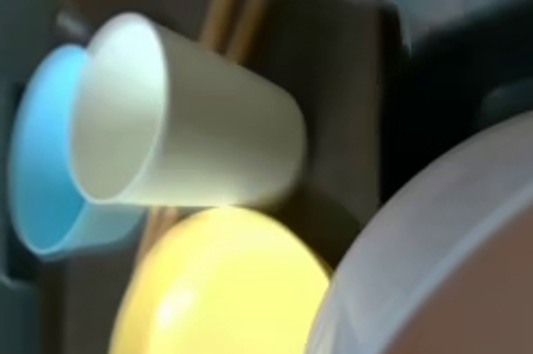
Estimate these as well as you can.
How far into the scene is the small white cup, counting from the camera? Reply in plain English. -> 26.0 cm, roughly.
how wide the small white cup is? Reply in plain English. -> About 6.3 cm, judging by the image.
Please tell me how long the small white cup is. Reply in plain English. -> Roughly 9.9 cm.
